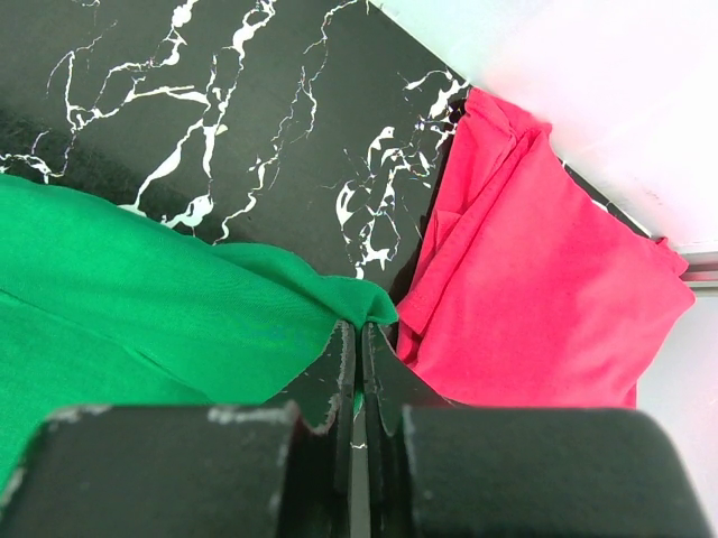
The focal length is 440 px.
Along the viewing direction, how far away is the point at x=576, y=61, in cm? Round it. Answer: Approximately 27 cm.
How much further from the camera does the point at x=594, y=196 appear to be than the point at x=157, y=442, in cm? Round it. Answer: It's 34 cm deeper.
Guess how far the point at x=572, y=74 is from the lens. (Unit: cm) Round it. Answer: Its depth is about 28 cm.
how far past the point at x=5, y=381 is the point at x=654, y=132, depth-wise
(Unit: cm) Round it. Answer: 10 cm.
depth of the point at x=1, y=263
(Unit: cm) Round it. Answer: Depth: 20 cm.
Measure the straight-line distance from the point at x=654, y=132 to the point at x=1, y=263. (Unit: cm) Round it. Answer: Roughly 39 cm in a straight line.
